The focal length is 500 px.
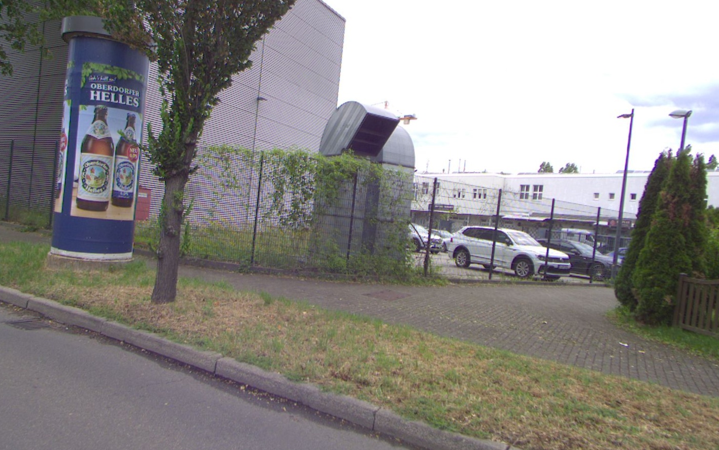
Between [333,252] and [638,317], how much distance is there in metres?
6.60

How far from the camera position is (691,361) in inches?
302

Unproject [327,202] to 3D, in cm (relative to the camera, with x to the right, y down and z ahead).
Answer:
(-76, -50, 1173)

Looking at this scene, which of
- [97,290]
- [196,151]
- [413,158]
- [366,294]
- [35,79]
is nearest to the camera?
[196,151]

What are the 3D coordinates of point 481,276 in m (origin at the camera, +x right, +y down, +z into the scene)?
(3.98, 1.64, 16.87)

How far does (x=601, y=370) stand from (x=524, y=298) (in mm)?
6352

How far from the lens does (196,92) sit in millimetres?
6343

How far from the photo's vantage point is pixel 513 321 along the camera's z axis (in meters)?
9.38

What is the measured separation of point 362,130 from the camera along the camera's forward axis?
12632 mm

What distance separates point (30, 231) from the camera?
14157 millimetres

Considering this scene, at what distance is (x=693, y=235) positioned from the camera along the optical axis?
10045 millimetres

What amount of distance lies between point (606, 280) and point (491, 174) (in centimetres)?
6294

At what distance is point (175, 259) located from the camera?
629cm

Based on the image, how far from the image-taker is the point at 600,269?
20.5 metres

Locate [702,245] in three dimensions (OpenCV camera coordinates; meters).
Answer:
(6.45, 0.39, 9.98)

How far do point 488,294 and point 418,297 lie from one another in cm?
274

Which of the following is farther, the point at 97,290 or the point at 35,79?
the point at 35,79

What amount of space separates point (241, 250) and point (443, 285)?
5241mm

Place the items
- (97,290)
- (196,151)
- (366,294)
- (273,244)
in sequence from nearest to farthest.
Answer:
(196,151) → (97,290) → (366,294) → (273,244)

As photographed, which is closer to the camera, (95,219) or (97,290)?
(97,290)

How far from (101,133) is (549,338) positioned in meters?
8.03

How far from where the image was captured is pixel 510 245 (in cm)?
1812

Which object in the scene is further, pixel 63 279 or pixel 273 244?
pixel 273 244
